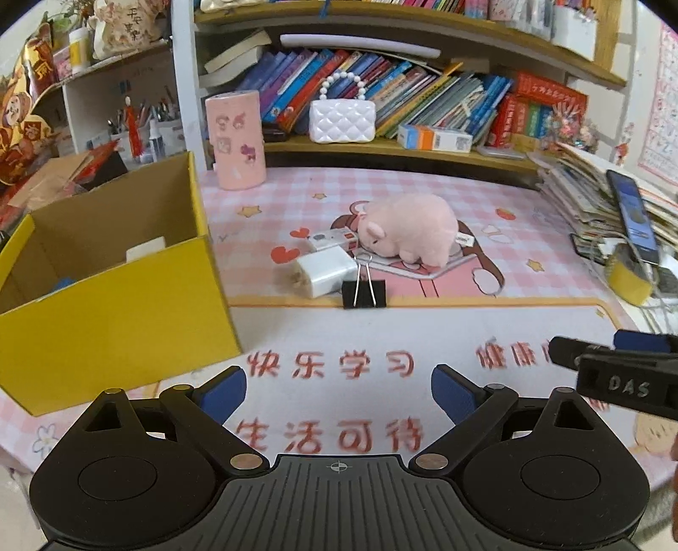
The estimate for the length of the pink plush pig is 0.10 metres.
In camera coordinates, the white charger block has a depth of 0.29 metres.
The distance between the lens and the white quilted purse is 0.52 metres.
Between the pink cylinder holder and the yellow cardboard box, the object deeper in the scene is the pink cylinder holder.
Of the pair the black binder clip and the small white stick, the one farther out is the small white stick.
